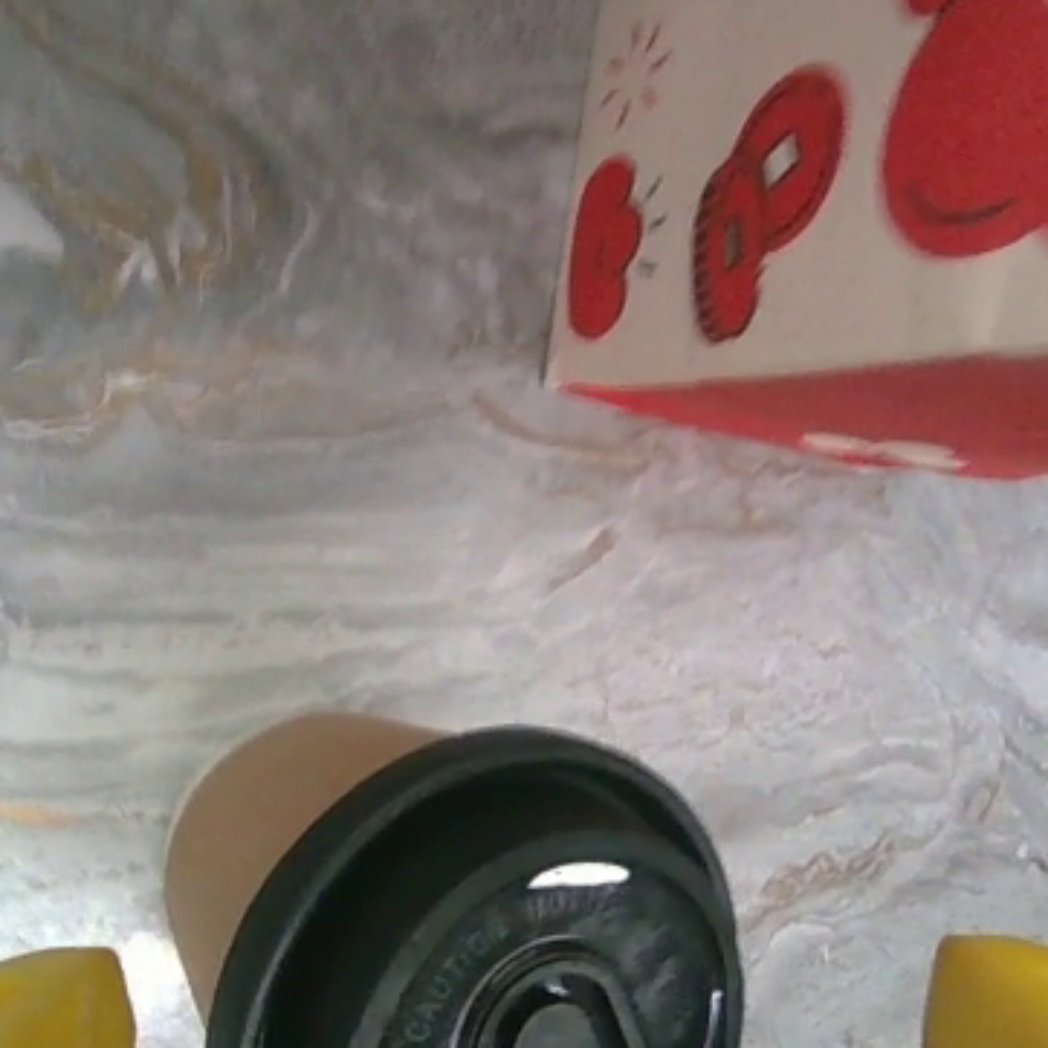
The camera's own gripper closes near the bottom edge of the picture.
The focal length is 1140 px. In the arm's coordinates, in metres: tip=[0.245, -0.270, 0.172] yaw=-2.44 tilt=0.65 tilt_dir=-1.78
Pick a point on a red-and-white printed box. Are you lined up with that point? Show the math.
Red-and-white printed box: at (985, 143)
Where the gripper would land if it went straight down: (120, 714)
Error right in the picture ≈ 0.103 m
Error up in the picture ≈ 0.095 m
Picture right, in the arm's axes = (cos(yaw), sin(yaw)) = (cos(-2.44), sin(-2.44)) = (-0.764, -0.645)
Picture up, in the arm's axes = (-sin(yaw), cos(yaw)) = (0.645, -0.764)
Move = error right * picture right + error up * picture up = 0.103 * (-0.764, -0.645) + 0.095 * (0.645, -0.764) = (-0.017, -0.139) m
Target = tip + move = (0.245, -0.270) + (-0.017, -0.139) = (0.228, -0.409) m
Distance to move = sqrt((-0.017)^2 + (-0.139)^2) = 0.140 m
Lined up (within 0.02 m)? 0.140 >= 0.02, so no
